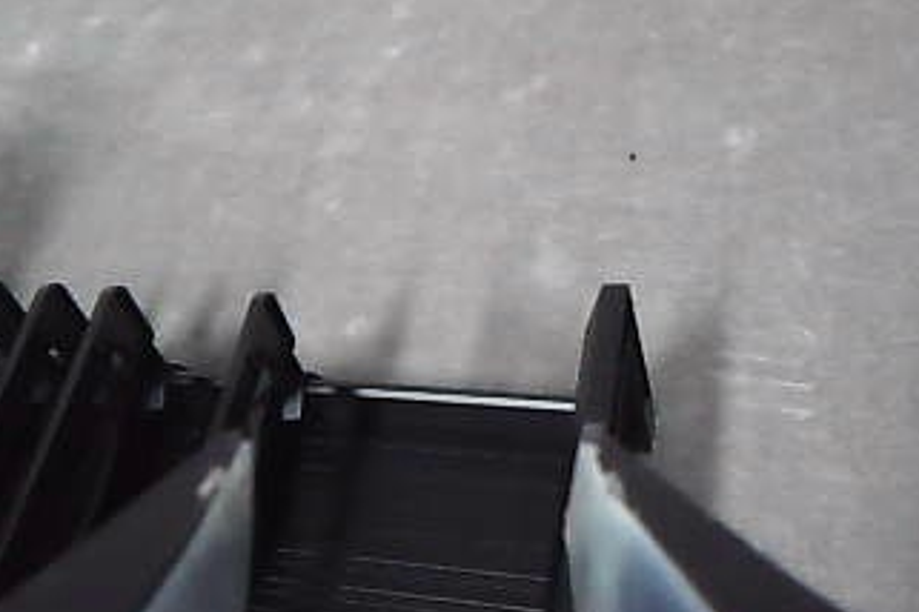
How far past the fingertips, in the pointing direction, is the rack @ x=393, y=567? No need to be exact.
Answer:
approx. 23 centimetres
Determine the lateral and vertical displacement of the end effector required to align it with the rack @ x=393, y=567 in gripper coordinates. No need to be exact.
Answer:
left: 1 centimetre; down: 17 centimetres
